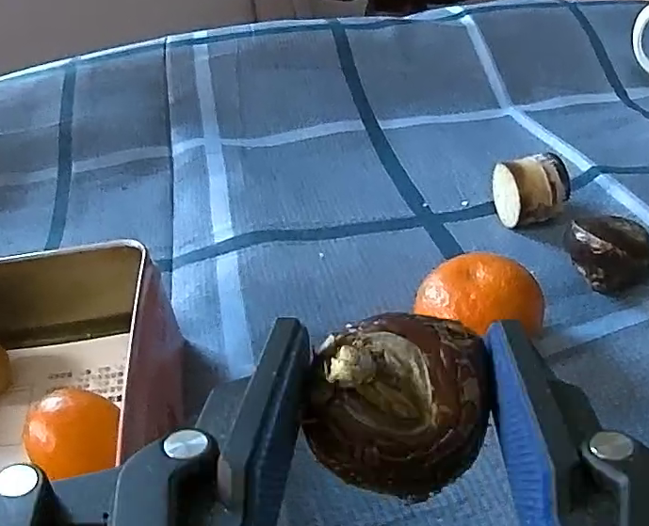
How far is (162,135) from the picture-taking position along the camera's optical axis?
369 millimetres

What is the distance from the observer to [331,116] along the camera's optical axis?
0.375 meters

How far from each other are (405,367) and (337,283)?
0.492ft

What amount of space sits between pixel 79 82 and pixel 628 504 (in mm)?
421

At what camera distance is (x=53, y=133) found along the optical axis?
1.201 ft

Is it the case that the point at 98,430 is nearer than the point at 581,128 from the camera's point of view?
Yes

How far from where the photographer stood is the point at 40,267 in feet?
0.717

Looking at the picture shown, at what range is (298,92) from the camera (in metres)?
0.385

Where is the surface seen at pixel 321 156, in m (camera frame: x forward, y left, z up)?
(0.347, 0.002, 0.064)

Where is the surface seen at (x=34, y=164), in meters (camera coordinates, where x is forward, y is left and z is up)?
(0.355, 0.198, 0.060)

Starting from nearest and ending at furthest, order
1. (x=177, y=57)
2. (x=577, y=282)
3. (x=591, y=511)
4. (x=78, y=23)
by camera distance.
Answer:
1. (x=591, y=511)
2. (x=577, y=282)
3. (x=177, y=57)
4. (x=78, y=23)

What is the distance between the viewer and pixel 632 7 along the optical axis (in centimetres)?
42.7

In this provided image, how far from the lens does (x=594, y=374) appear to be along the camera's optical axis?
19.8cm

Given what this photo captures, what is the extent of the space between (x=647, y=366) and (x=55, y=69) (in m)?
0.431

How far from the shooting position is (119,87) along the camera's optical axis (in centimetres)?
38.4

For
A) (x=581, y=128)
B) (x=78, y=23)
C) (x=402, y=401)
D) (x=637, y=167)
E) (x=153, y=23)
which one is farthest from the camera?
(x=153, y=23)

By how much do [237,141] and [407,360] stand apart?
0.280 m

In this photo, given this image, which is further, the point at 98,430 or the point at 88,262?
the point at 88,262

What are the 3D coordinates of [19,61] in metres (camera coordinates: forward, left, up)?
(1.250, 0.782, 0.472)

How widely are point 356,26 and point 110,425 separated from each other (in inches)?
13.68

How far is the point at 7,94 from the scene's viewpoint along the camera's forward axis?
0.381 m

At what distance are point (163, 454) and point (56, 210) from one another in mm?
293

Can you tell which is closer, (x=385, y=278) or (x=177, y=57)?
(x=385, y=278)
